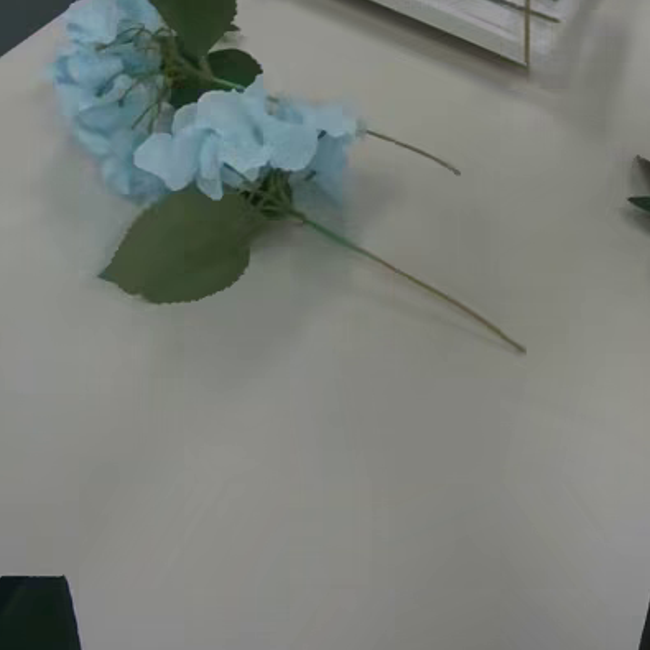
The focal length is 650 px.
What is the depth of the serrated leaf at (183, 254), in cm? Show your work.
Actual size ≈ 7.8 cm
Edge pixels: (154, 301), (217, 201)
Size in pixels = √((217 - 154)² + (301 - 201)²) = 118 px
Distance = focal length · actual size / size in pixels = 650 · 7.8 / 118 = 43.0 cm
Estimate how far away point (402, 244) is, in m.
0.50
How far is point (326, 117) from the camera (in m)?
0.45
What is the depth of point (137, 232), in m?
0.40
